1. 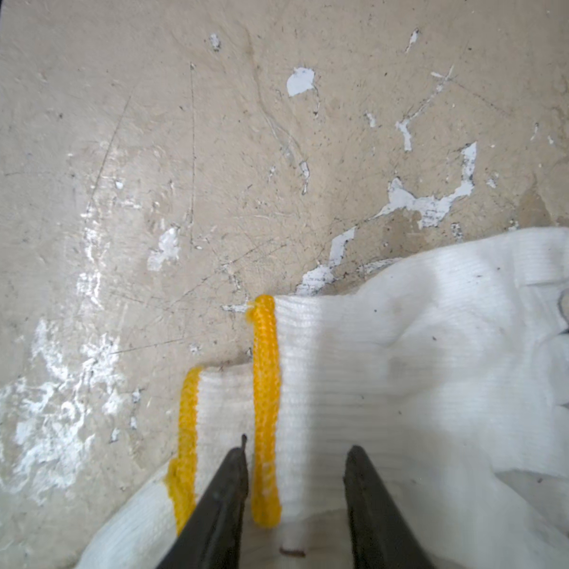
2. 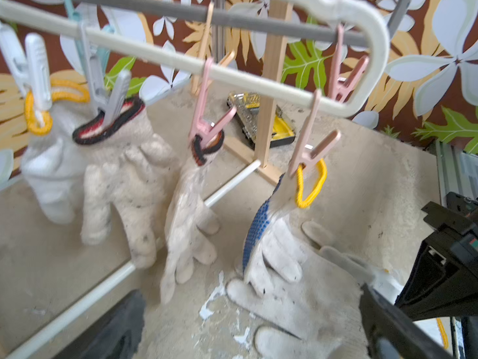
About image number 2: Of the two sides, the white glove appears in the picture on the left.
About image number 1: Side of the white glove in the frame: right.
